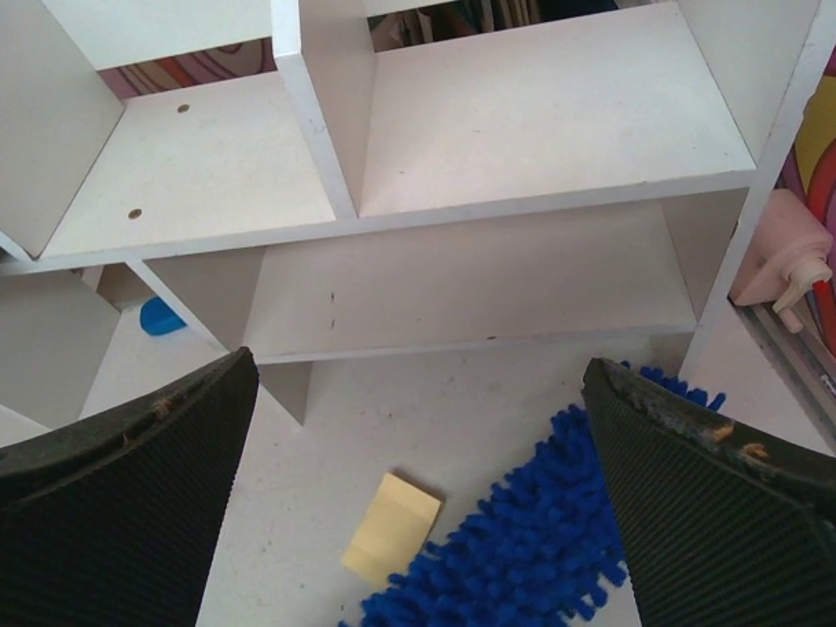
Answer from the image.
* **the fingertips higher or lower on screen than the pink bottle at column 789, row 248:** lower
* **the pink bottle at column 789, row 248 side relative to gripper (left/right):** right
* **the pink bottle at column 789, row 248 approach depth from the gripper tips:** 8.7 in
